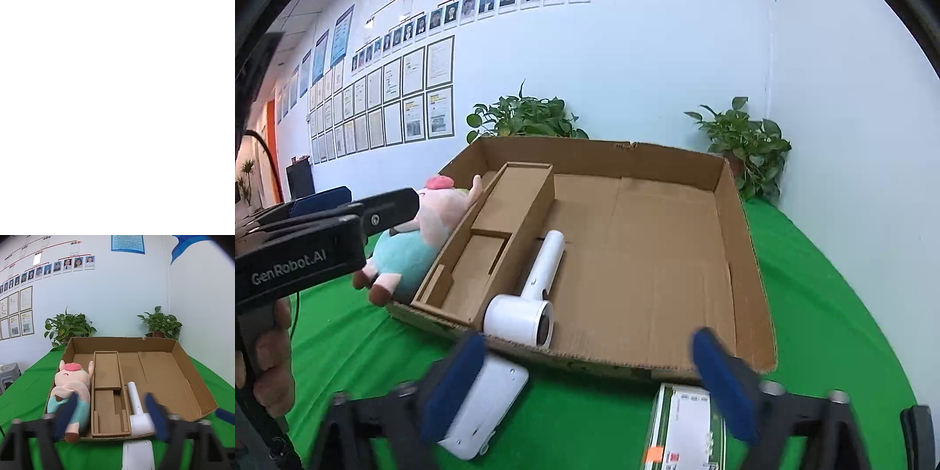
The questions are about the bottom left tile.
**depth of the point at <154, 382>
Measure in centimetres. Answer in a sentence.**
The range from the camera to the point at <154, 382> is 37.2 centimetres.

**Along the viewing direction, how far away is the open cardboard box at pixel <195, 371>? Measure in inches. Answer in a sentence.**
The open cardboard box at pixel <195, 371> is at a depth of 13.5 inches.

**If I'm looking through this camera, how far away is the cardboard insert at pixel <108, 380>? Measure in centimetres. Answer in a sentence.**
The depth of the cardboard insert at pixel <108, 380> is 30.7 centimetres.

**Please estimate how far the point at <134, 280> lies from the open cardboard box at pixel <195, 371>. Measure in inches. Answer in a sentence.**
Measured in 3D, the distance from the point at <134, 280> to the open cardboard box at pixel <195, 371> is 44.9 inches.

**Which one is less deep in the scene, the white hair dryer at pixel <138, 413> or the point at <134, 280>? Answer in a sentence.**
Comparing how far the white hair dryer at pixel <138, 413> and the point at <134, 280> are from the camera, the nearer is the white hair dryer at pixel <138, 413>.

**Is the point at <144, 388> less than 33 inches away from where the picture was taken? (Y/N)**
Y.

